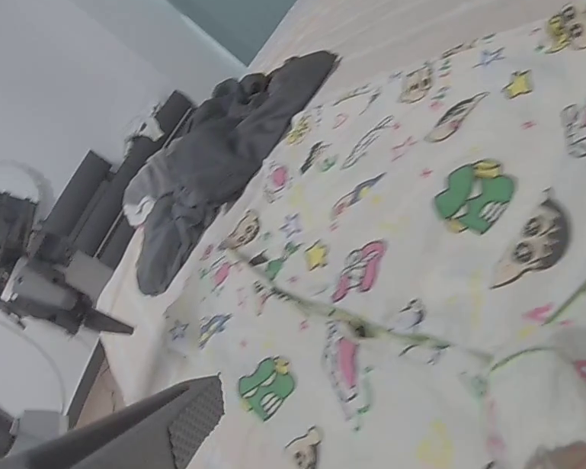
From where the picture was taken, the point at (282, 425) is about 23.7 cm away.
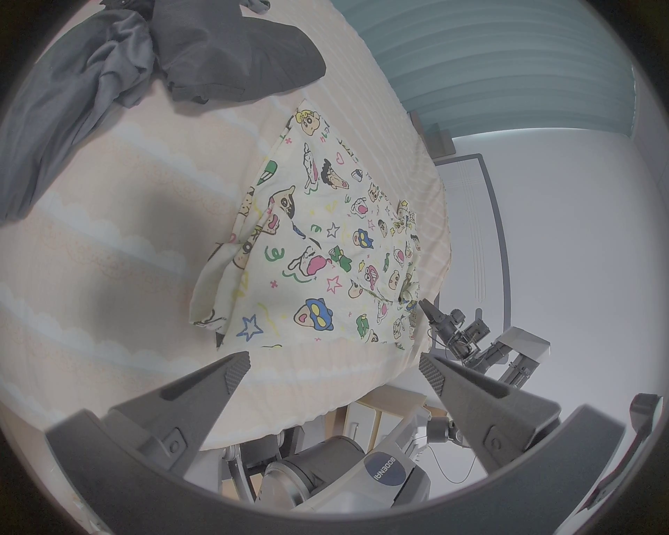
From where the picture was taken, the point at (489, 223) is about 94.5 cm away.
